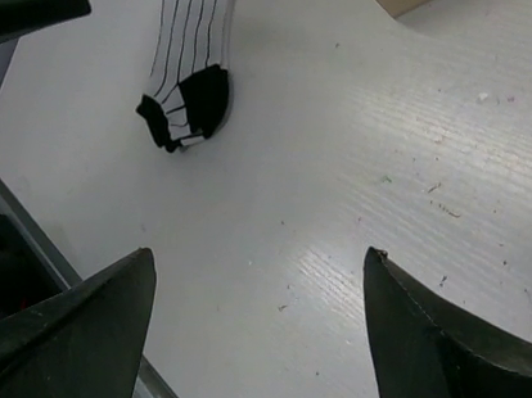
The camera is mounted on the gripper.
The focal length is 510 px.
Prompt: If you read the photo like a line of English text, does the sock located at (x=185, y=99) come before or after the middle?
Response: Before.

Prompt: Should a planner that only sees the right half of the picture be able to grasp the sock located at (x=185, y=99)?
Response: No.

